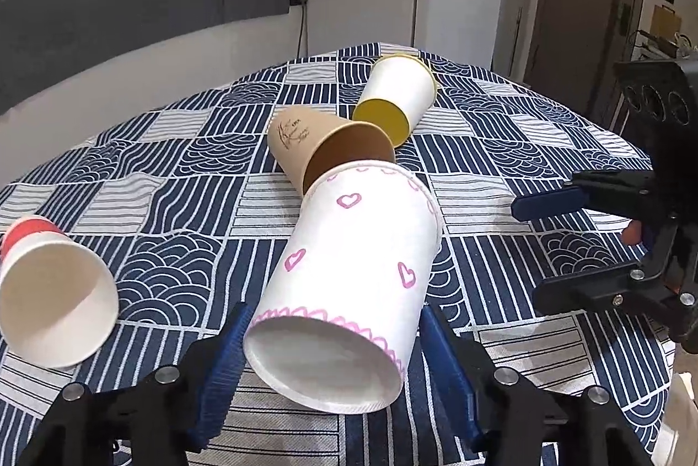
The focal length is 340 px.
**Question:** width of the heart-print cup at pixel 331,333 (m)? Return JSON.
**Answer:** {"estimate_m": 0.052}

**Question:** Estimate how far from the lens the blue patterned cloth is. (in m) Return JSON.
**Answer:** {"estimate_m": 0.250}

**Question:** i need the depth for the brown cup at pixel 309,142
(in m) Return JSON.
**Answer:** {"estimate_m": 0.197}

